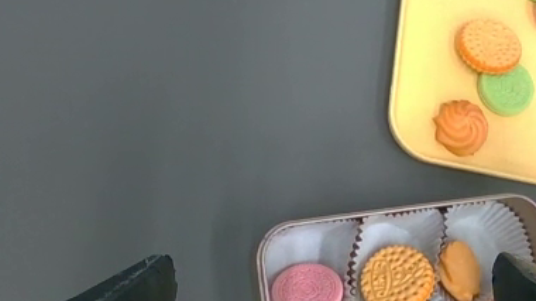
Question: vertically in the picture, does the orange swirl go down or up to reach the round orange cookie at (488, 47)?
Answer: up

Question: Is the orange swirl too wide for the jaws at an opening of 0.09 m? Return a boolean.
Answer: false

Question: Is the width of the round orange cookie under 0.03 m? Return a boolean.
Answer: false

Question: left or right: which way must the round orange cookie shift to be centred horizontally in the frame?
Answer: left

